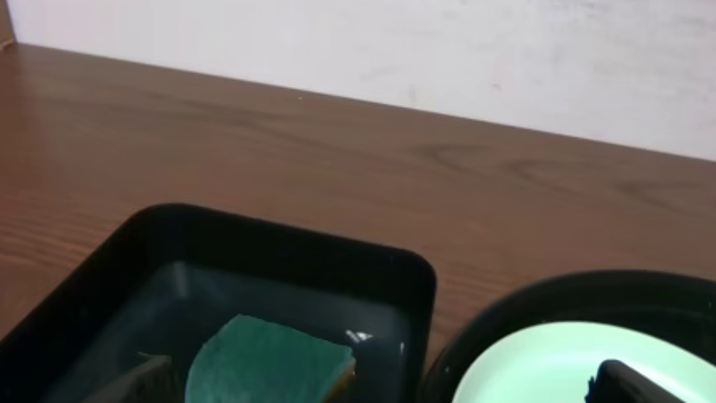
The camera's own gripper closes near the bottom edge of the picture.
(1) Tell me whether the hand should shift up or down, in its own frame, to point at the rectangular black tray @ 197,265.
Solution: down
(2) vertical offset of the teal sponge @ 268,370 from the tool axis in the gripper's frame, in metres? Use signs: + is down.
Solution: 0.111
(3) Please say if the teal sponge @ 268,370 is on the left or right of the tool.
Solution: left
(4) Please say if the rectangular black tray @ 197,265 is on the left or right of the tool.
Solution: left
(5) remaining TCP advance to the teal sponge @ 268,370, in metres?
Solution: 0.119
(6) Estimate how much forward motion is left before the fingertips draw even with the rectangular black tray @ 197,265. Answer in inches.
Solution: 8.8
